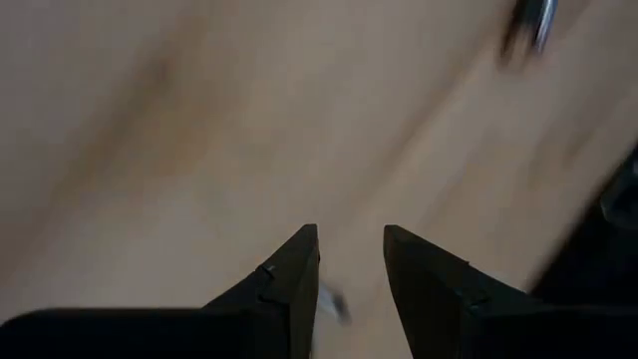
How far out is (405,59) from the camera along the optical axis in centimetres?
18.8

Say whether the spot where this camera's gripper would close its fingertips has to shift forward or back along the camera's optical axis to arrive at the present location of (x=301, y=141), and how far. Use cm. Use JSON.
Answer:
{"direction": "forward", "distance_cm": 6.9}

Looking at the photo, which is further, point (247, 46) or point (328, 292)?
point (328, 292)

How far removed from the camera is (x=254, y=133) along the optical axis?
0.168 meters

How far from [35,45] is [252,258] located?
0.136m

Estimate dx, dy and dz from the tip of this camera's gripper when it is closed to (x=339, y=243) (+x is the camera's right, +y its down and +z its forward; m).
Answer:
(0.001, 0.020, 0.095)

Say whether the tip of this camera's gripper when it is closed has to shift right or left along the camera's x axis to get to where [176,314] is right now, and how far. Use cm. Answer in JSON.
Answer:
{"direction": "left", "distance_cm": 2.6}

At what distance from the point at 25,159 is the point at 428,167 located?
212mm

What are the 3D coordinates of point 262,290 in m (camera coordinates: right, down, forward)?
(-0.011, 0.021, 0.063)

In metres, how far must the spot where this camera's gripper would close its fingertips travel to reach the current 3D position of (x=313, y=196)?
0.082

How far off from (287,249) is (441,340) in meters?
0.041

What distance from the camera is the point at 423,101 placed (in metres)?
0.200

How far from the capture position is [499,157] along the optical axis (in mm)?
237

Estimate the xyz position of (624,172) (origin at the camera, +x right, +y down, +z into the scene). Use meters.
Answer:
(0.276, -0.009, 0.290)

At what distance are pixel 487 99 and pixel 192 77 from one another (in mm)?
187

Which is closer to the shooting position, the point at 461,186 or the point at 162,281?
the point at 162,281

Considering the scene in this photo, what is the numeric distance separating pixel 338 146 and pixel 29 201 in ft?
0.486

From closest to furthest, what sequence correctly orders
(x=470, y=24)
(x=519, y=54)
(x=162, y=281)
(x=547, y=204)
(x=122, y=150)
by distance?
(x=122, y=150), (x=162, y=281), (x=470, y=24), (x=519, y=54), (x=547, y=204)

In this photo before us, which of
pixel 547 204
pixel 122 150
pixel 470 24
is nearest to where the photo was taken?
pixel 122 150

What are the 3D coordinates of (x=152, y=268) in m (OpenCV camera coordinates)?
(-0.087, 0.045, 0.166)

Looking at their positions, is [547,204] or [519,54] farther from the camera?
[547,204]

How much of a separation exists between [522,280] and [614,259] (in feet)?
0.234

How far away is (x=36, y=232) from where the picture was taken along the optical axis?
14.3 cm

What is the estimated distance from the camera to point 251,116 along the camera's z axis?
165 millimetres

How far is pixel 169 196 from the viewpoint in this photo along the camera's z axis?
6.31 inches

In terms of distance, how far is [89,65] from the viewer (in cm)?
13.5

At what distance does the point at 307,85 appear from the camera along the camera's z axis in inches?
6.75
